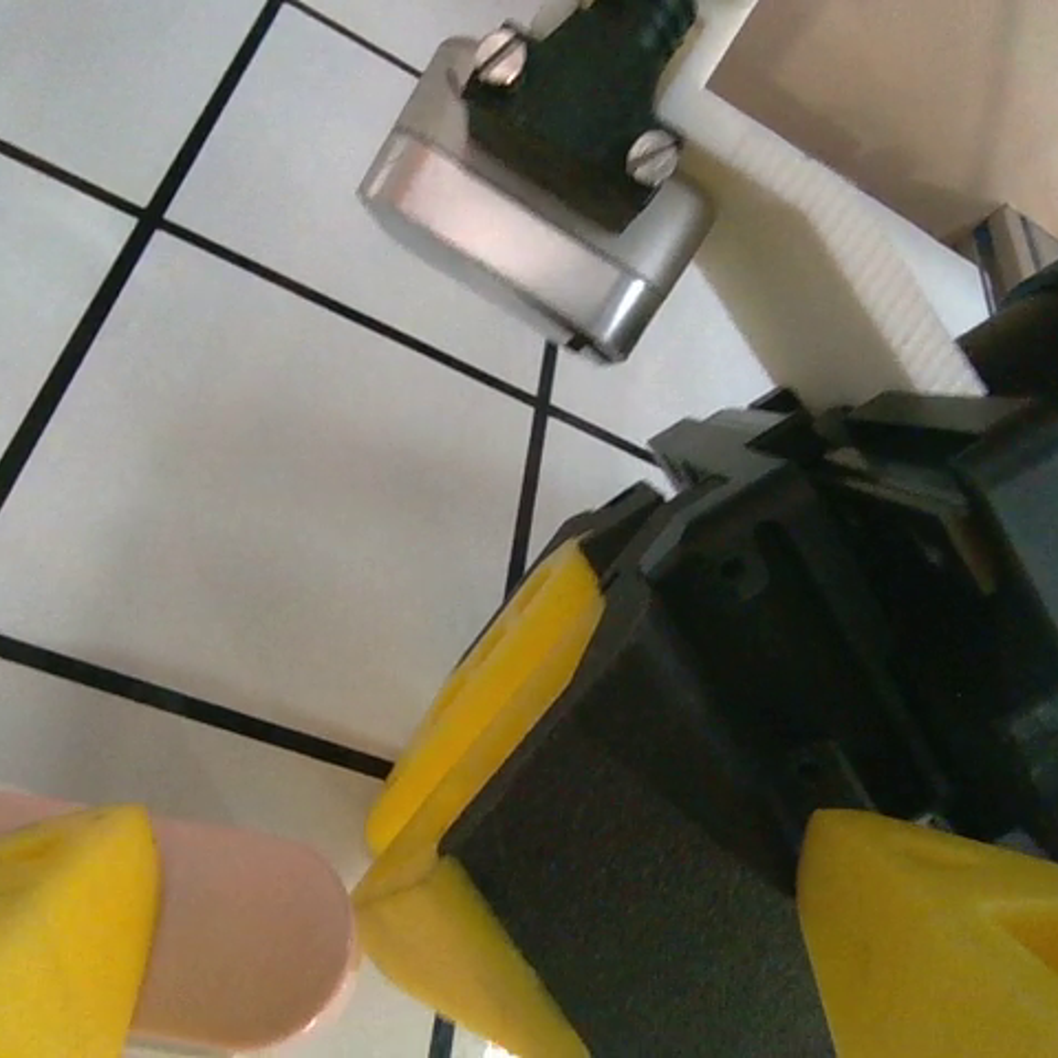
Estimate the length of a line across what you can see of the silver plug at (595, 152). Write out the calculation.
True size: about 3.8 cm
Edges: (436, 51), (709, 225)
Apparent size = sqrt((709 - 436)^2 + (225 - 51)^2) = 324 px
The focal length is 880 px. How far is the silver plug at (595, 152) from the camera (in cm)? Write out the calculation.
Depth = focal length * true size / apparent size = 880 * 3.8 / 324 = 10.3 cm
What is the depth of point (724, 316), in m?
0.274
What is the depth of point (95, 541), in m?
0.155
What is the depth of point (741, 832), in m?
0.094
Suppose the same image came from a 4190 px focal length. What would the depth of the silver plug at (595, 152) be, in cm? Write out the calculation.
Depth = focal length * true size / apparent size = 4190 * 3.8 / 324 = 49.1 cm
